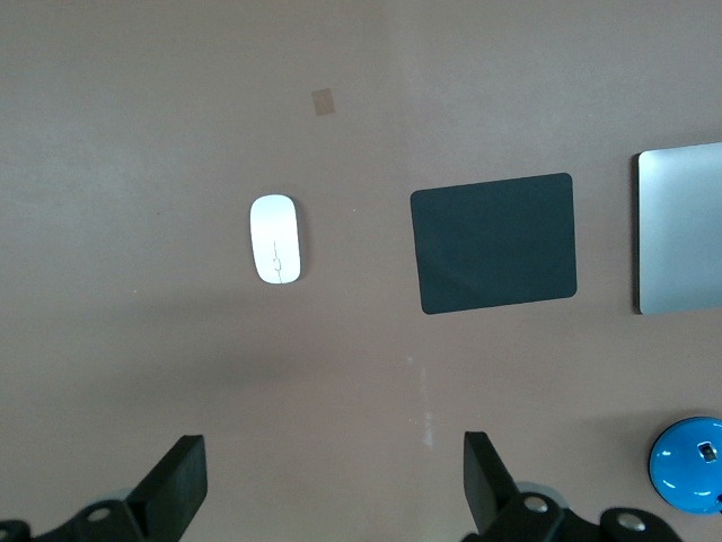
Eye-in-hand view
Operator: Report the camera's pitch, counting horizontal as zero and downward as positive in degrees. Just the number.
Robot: 80
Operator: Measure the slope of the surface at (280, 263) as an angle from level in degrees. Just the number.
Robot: 7
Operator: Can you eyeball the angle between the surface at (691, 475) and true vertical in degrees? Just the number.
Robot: 86
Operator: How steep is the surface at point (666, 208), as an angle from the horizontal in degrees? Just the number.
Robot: 0
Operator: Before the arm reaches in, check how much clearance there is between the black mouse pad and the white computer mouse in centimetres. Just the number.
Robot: 14.5
